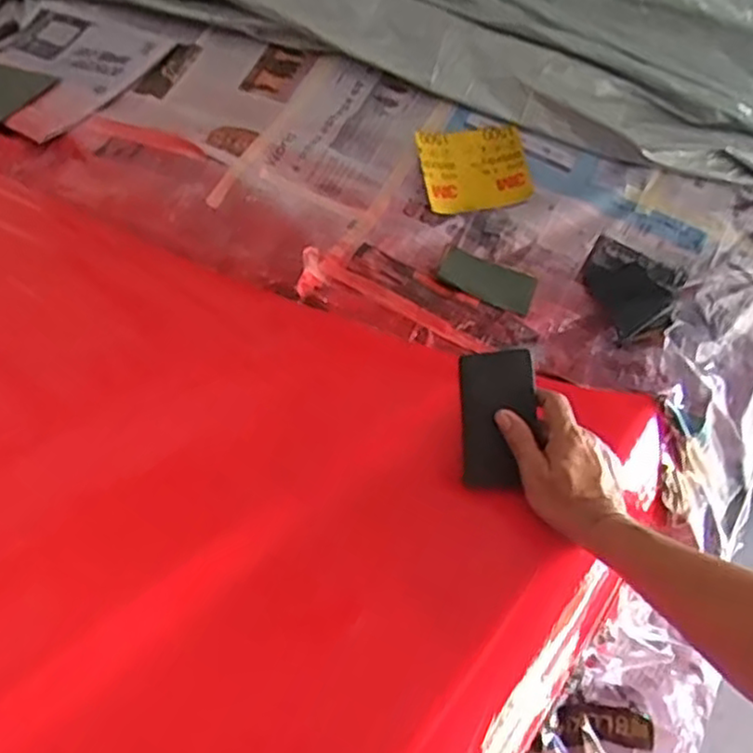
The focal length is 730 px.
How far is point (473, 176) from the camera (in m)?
0.942
